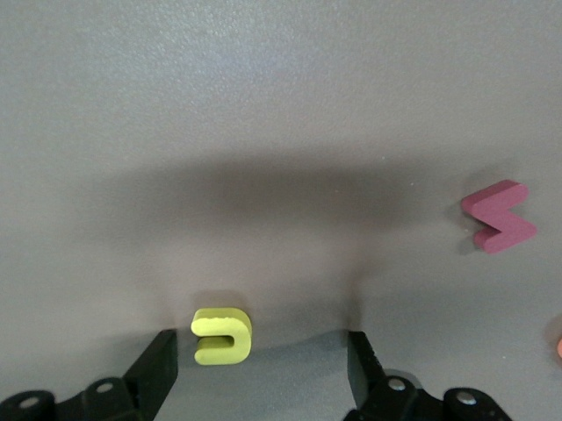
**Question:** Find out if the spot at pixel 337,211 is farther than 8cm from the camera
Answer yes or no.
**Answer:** yes

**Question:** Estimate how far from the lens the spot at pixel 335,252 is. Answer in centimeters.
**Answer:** The depth is 13.8cm.

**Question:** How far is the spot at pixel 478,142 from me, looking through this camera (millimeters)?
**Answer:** That's 128mm.

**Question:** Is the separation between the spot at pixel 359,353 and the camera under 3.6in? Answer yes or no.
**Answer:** no

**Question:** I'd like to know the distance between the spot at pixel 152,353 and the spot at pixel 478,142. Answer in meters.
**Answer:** They're about 0.150m apart.

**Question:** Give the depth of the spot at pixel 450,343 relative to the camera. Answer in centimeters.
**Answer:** Depth: 15.3cm.

